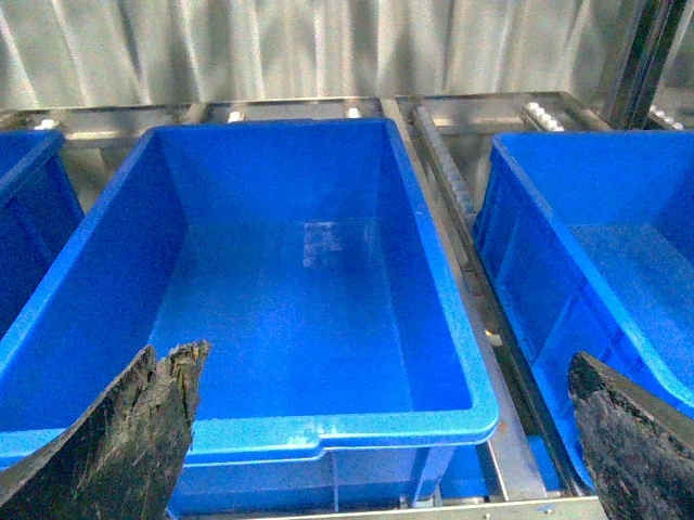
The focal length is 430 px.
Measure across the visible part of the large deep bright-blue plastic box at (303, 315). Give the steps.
Actual span ≈ 35.8 cm
Edge pixels: (15, 325), (464, 310)
Span in pixels = √((464 − 15)² + (325 − 310)²) = 449 px
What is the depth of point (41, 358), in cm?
33.8
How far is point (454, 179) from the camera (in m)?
0.739
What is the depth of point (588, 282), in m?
0.378
